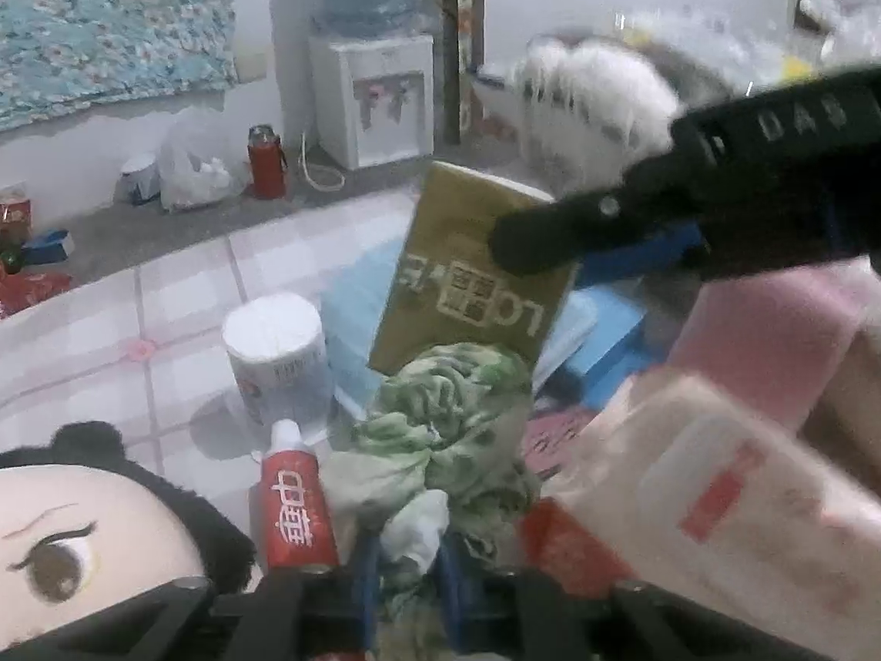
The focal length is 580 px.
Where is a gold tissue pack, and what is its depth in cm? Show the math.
Pixel: (472, 285)
Endpoints: (397, 262), (559, 312)
Size in the image = √((559 - 397)² + (312 - 262)²) = 170 px
Real size ≈ 5.1 cm
Depth = focal length × real size / size in the image = 580 × 5.1 / 170 = 17.4 cm
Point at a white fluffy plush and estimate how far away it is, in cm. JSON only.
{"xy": [595, 92], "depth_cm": 33.6}
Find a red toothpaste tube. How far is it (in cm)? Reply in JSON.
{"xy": [299, 508], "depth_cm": 24.6}
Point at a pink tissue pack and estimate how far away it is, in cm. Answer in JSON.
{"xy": [748, 501], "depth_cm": 19.5}
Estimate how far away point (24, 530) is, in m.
0.148
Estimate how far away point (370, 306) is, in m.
0.328
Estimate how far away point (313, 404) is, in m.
0.292
